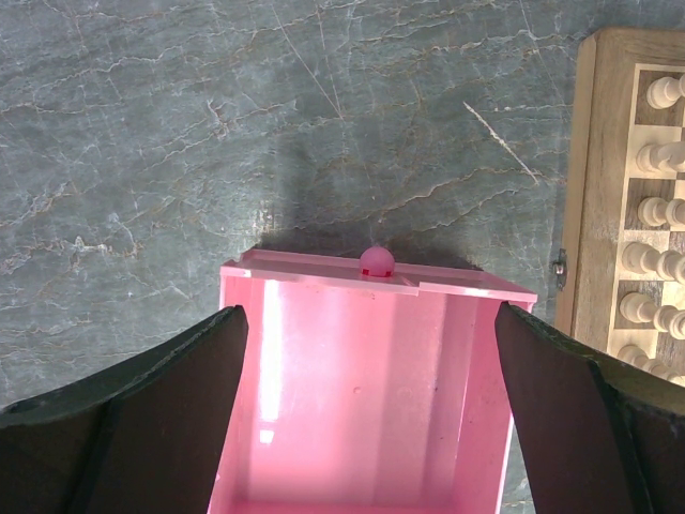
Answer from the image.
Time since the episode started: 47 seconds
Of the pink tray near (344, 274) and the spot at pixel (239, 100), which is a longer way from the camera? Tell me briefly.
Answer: The spot at pixel (239, 100) lies farther out.
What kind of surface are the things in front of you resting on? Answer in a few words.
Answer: A grey, marble-patterned surface
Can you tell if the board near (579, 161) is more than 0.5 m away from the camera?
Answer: Nope
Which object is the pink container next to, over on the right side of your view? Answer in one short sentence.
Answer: The pink container is next to a wooden chessboard.
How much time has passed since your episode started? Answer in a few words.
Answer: 47 seconds
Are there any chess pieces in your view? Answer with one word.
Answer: Yes
